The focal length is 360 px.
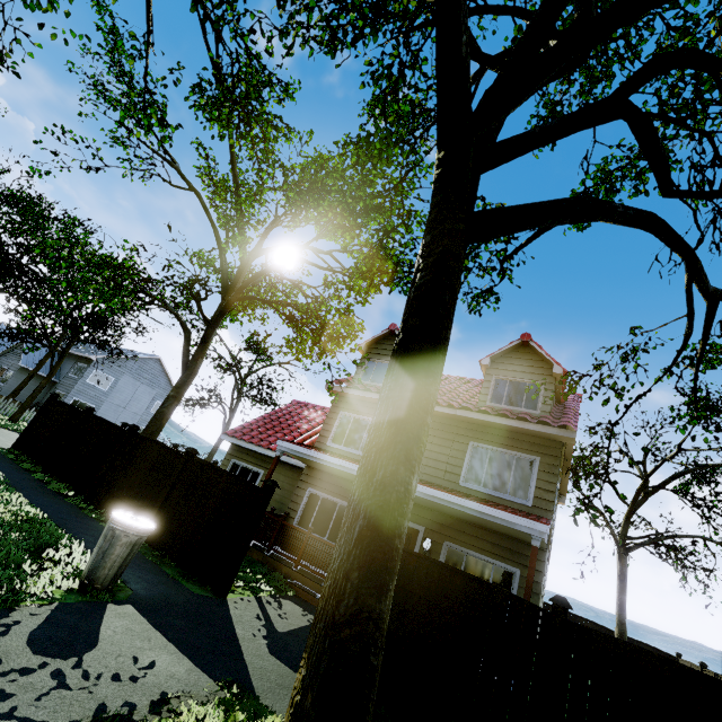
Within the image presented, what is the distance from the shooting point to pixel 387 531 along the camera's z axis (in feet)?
9.18

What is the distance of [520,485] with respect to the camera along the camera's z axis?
1023 centimetres

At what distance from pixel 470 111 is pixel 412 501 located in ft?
11.2

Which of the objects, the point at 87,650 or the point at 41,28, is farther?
the point at 41,28

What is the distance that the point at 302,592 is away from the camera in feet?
28.7

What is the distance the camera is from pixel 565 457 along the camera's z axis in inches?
620

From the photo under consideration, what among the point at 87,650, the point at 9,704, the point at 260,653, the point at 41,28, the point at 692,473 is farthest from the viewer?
the point at 692,473

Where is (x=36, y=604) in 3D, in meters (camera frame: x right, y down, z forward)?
(-3.90, 2.93, 4.34)

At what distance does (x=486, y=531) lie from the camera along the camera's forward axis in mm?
9938

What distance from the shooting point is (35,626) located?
3945mm

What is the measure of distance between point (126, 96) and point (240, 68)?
930 cm

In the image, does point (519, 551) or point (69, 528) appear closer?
point (69, 528)

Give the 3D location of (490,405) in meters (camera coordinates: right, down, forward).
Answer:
(4.17, 1.44, 11.66)

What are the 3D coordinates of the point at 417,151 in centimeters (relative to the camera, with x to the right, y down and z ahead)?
(146, -535, 923)

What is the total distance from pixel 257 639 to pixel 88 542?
3882mm

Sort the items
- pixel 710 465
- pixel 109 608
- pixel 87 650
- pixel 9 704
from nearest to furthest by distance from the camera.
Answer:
pixel 9 704 → pixel 87 650 → pixel 109 608 → pixel 710 465

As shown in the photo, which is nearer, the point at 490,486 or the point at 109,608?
the point at 109,608

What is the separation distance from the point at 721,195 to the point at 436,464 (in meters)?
9.23

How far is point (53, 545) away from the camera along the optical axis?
6.17 meters

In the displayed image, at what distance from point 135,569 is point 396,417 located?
6443 mm

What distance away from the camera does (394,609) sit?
5.61 meters

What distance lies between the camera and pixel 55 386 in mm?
34156

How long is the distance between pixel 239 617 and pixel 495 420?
8.17 meters
